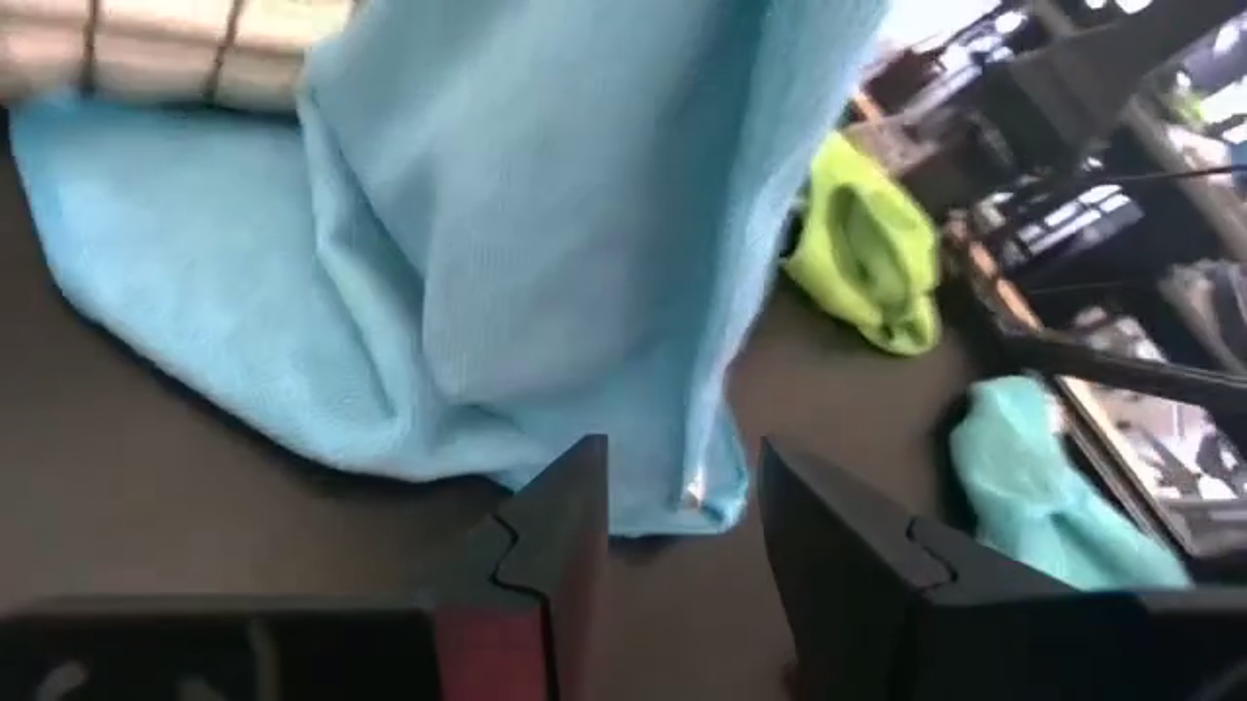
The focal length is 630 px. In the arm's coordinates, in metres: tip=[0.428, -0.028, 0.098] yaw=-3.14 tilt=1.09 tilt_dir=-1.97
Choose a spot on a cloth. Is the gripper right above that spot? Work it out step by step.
Cloth: pixel (336, 289)
Spot straight below the gripper: (444, 589)
Offset right in the image ≈ -0.052 m
Offset up in the image ≈ 0.079 m
Image right, in the arm's axes = (cos(yaw), sin(yaw)) = (cos(-3.14), sin(-3.14)) = (-1.000, -0.002)
Image up, in the arm's axes = (-sin(yaw), cos(yaw)) = (0.002, -1.000)
Move = offset right × image right + offset up × image up = -0.052 × (-1.000, -0.002) + 0.079 × (0.002, -1.000) = (0.052, -0.079) m
Target = tip + move = (0.428, -0.028) + (0.052, -0.079) = (0.480, -0.107) m
Length of the move = √(0.052² + (-0.079)²) = 0.095 m
Lined up (within 0.02 m)? 0.095 ≥ 0.02, so no
